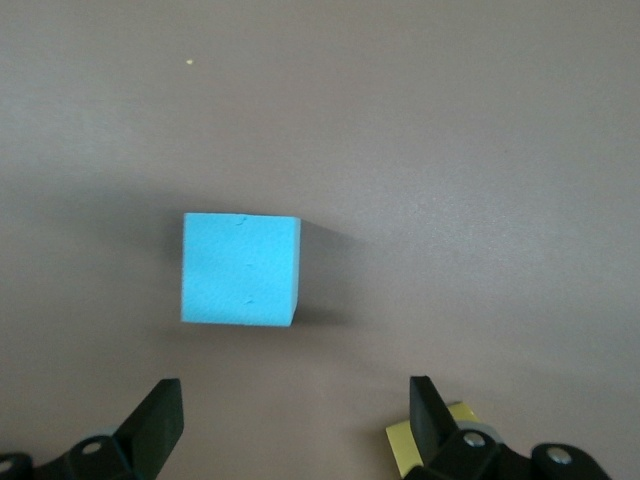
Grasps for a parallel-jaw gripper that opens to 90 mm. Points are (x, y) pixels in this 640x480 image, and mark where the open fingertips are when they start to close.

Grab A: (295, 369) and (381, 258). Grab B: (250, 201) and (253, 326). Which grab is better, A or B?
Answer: B

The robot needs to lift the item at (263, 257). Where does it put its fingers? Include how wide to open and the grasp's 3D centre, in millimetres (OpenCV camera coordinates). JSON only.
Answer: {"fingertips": [[181, 260], [315, 267]], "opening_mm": 81, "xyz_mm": [-45, 14, 234]}

